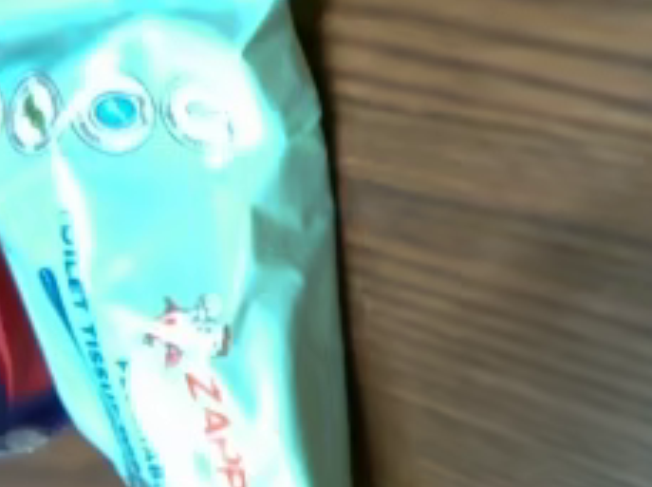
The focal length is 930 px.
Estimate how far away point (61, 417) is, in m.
0.199
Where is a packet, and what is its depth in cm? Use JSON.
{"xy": [149, 158], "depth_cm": 15.4}
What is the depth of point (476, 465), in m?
0.172
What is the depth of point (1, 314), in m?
0.186
